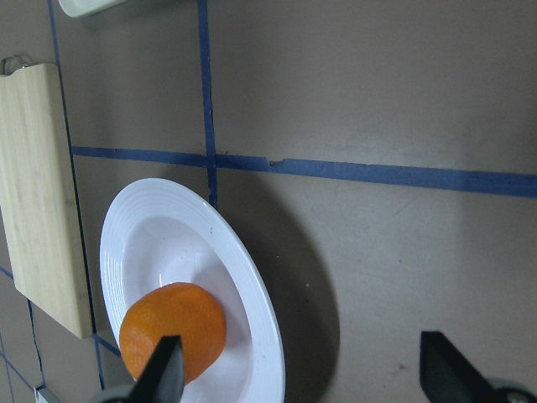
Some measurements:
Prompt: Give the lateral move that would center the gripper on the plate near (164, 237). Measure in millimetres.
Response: It comes to 99 millimetres to the left.

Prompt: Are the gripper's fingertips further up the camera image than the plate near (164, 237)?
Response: No.

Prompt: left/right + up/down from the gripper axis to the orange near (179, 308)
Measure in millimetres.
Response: Move the gripper 76 millimetres to the left and 31 millimetres down.

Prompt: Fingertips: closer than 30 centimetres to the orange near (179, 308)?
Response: Yes.

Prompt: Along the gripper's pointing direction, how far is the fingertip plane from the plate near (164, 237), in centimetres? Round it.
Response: Still 16 centimetres.

